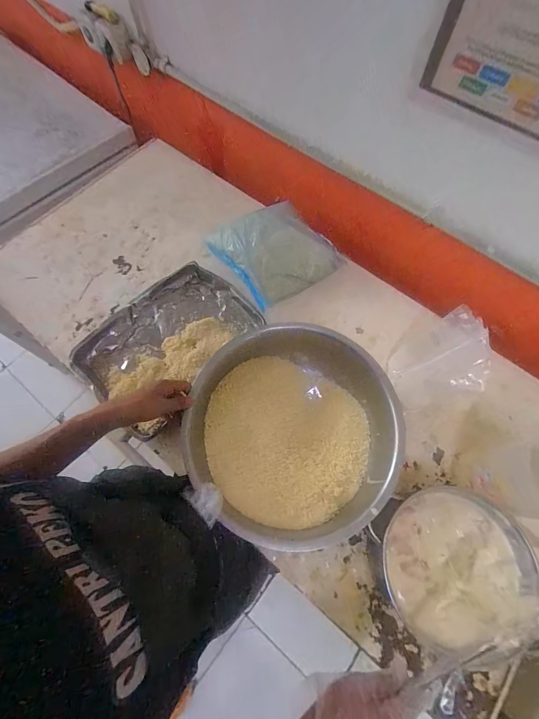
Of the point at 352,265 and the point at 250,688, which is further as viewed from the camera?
the point at 250,688

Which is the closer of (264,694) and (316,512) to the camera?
(316,512)

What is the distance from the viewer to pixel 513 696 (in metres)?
0.599

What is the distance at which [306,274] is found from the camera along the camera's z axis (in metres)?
0.804

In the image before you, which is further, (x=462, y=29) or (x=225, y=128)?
(x=225, y=128)

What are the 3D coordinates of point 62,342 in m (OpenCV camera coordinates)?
(-0.513, -0.042, 0.803)

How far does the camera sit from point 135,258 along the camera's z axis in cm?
87.5

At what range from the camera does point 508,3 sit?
1.408ft

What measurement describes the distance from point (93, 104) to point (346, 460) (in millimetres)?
1468

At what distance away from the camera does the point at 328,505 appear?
578 mm

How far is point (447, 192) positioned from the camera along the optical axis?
2.181ft

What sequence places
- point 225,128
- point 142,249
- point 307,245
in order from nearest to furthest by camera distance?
point 307,245, point 142,249, point 225,128

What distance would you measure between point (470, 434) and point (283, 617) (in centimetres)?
107.2

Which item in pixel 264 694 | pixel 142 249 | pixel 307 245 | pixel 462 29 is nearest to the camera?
pixel 462 29

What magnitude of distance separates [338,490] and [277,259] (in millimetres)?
528

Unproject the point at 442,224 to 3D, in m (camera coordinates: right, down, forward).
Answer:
(0.381, -0.296, 0.712)

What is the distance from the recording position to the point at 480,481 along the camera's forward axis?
56.0 centimetres

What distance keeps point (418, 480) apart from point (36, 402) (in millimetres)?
1922

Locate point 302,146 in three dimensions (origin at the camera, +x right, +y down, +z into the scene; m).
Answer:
(0.086, -0.556, 0.847)

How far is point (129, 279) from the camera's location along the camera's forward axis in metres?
0.845

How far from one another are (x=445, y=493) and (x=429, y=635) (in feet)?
0.677

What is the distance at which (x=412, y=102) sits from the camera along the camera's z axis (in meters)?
0.593

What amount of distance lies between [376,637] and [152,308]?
0.810m
